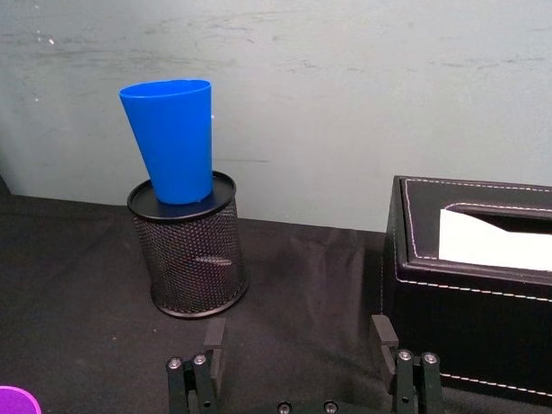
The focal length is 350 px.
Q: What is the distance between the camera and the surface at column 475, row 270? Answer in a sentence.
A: The surface at column 475, row 270 sits 18.8 cm from the camera.
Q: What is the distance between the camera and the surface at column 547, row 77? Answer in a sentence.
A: The surface at column 547, row 77 sits 54.9 cm from the camera.
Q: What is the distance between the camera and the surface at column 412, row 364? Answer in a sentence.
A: The surface at column 412, row 364 sits 13.7 cm from the camera.
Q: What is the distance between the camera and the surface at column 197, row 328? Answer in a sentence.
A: The surface at column 197, row 328 sits 28.2 cm from the camera.
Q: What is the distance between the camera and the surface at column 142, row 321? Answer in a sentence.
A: The surface at column 142, row 321 sits 28.9 cm from the camera.
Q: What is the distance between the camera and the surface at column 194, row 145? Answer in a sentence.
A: The surface at column 194, row 145 sits 24.3 cm from the camera.
